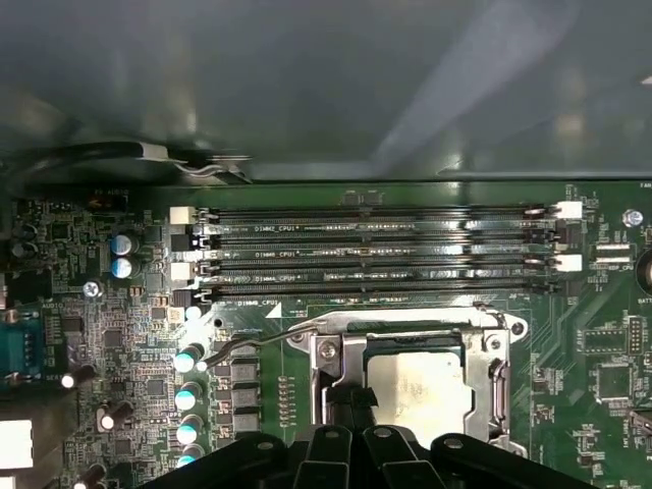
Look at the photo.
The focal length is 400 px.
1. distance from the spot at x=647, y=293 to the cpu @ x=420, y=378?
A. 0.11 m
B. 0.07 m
A. 0.11 m
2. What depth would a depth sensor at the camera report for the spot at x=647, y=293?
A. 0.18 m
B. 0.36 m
A. 0.18 m
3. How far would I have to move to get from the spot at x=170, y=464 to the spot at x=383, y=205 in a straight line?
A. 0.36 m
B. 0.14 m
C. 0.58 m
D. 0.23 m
B. 0.14 m
